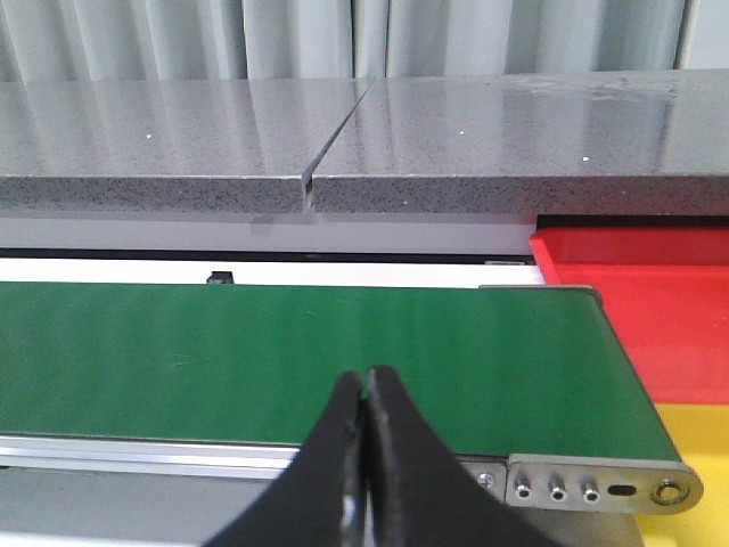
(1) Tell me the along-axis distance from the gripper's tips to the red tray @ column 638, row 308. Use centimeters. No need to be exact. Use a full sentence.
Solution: Projected onto the approach axis, the distance from the fingertips to the red tray @ column 638, row 308 comes to 34 cm.
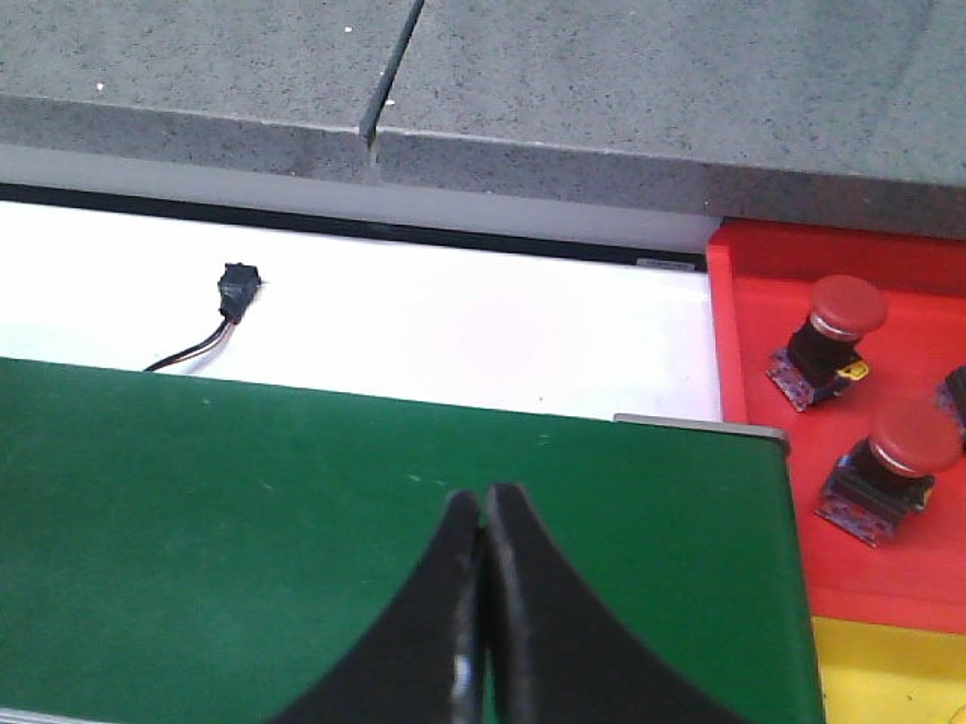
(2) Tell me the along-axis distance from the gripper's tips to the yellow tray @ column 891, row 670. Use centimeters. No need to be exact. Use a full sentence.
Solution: Projected onto the approach axis, the distance from the fingertips to the yellow tray @ column 891, row 670 comes to 16 cm.
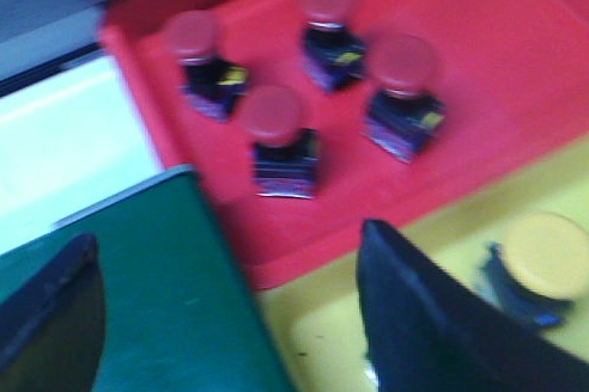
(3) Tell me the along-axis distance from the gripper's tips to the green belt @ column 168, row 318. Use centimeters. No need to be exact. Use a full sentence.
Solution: Projected onto the approach axis, the distance from the fingertips to the green belt @ column 168, row 318 comes to 12 cm.
